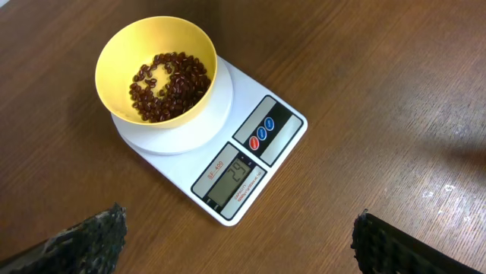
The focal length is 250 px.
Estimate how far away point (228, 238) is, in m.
0.271
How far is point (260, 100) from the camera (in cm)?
29.2
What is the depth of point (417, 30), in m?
0.338
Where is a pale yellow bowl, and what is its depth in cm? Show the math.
Position in the image: (161, 34)
Edge pixels: (146, 125), (166, 17)
Size in the image = √((166 - 146)² + (125 - 17)²) = 110 px
Real size ≈ 11.5 cm
Distance = focal length · real size / size in the image = 250 · 11.5 / 110 = 26.1 cm
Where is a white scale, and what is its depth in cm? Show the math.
Position in the image: (218, 155)
Edge pixels: (167, 178), (248, 77)
Size in the image = √((248 - 167)² + (178 - 77)²) = 129 px
Real size ≈ 15.0 cm
Distance = focal length · real size / size in the image = 250 · 15.0 / 129 = 29.1 cm
